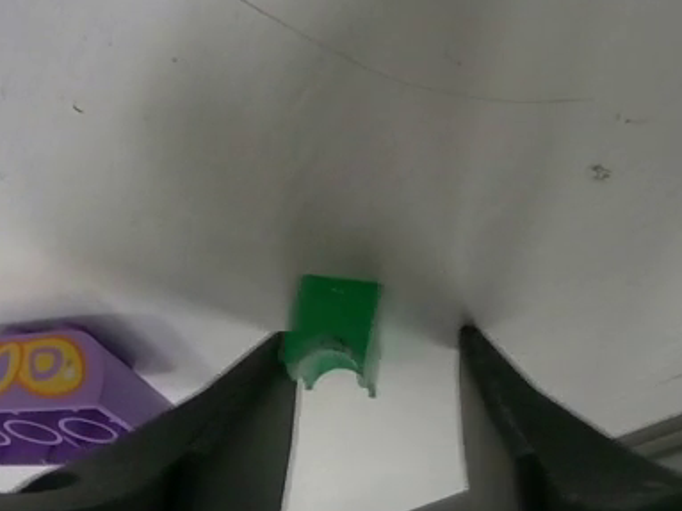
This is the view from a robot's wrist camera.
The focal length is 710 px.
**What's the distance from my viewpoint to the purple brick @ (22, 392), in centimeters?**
15.6 cm

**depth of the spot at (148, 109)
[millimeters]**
107 mm

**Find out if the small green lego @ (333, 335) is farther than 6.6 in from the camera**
no

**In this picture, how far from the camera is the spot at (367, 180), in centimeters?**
11.1 cm

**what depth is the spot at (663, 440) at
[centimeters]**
16.8 cm

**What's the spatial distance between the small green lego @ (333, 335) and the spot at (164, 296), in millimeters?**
41 mm

